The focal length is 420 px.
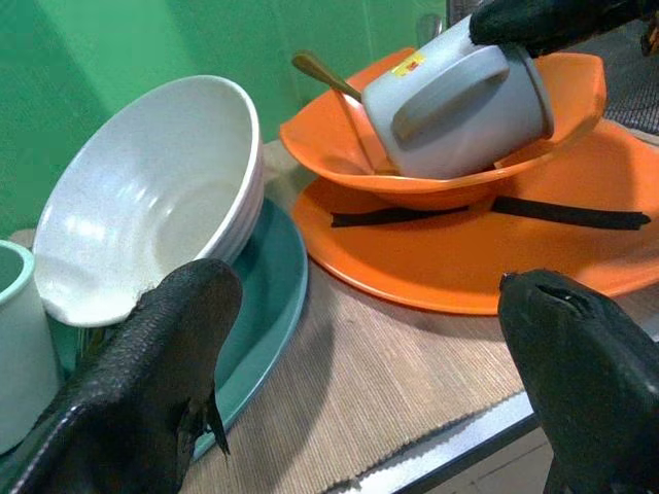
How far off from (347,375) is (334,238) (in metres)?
0.09

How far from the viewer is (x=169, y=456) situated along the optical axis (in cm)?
6.9

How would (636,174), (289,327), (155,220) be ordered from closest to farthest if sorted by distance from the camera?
1. (289,327)
2. (636,174)
3. (155,220)

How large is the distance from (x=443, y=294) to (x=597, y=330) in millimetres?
136

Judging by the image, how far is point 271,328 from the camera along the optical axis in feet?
0.63

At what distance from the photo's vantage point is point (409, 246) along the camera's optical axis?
23.6 centimetres

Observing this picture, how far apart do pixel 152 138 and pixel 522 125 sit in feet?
0.72

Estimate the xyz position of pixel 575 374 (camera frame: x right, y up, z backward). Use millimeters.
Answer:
(41, -21, -70)

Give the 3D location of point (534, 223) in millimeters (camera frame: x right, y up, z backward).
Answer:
(111, 13, -228)

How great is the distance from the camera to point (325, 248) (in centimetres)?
24.0

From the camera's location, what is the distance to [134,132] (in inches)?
10.62

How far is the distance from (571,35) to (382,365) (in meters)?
0.17

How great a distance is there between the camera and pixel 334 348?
20.2 centimetres

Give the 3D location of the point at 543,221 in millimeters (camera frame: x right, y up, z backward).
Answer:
(115, 14, -228)

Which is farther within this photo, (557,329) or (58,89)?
(58,89)

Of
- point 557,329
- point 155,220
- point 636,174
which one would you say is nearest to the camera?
point 557,329

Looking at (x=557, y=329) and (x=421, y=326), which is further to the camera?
(x=421, y=326)

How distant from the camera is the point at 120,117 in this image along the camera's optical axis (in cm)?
26.7

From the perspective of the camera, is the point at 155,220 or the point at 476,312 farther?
the point at 155,220

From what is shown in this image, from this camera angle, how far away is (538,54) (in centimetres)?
19.3

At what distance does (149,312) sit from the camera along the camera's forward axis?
0.228ft

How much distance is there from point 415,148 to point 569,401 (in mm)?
160

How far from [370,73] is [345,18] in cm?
7.5
